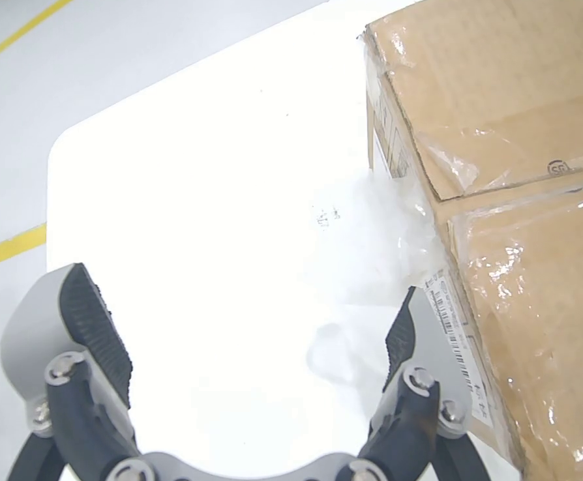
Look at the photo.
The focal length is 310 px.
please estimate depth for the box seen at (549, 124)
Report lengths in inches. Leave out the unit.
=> 6.2
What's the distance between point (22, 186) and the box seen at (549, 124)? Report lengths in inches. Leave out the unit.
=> 74.1
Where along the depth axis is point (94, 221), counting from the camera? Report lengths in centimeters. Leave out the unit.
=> 41.1
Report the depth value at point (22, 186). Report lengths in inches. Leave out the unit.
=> 53.8
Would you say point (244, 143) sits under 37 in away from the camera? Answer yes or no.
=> Yes
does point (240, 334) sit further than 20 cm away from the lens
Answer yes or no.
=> Yes
